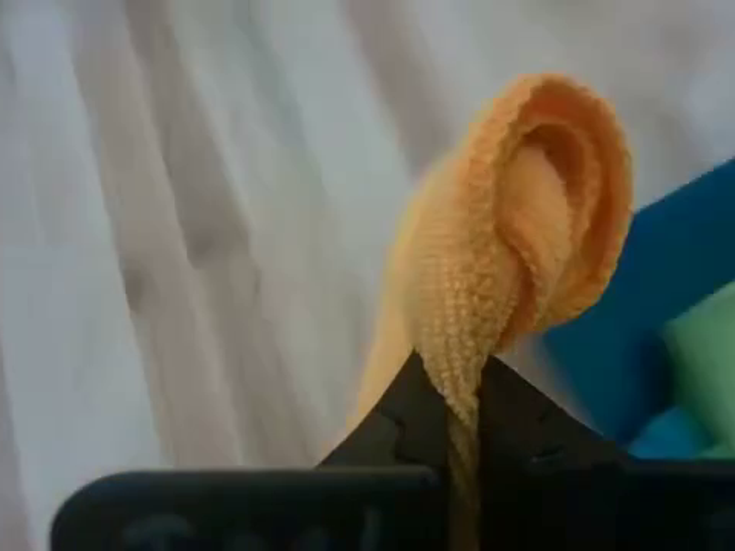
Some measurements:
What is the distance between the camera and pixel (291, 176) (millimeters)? About 265 mm from the camera.
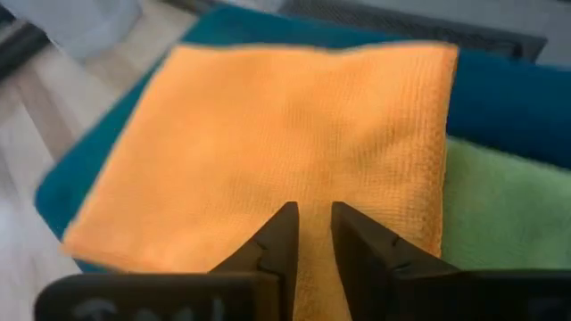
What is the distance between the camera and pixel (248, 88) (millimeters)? About 147 mm from the camera.
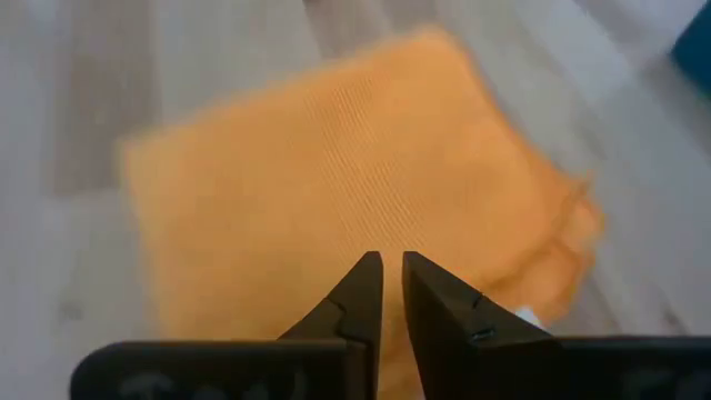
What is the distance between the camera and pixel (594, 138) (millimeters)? About 181 mm from the camera.
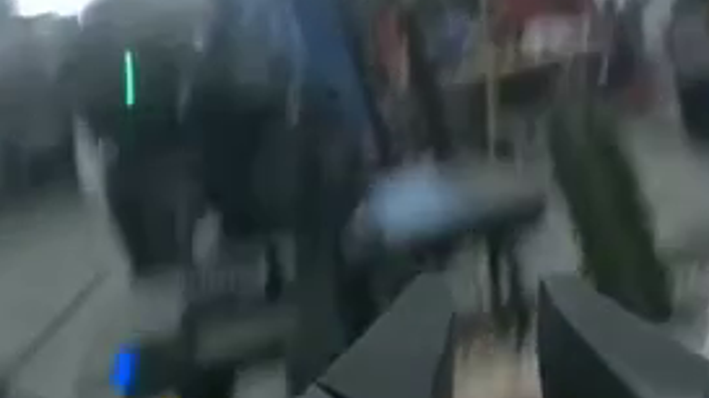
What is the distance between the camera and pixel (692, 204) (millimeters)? About 4062 mm from the camera.
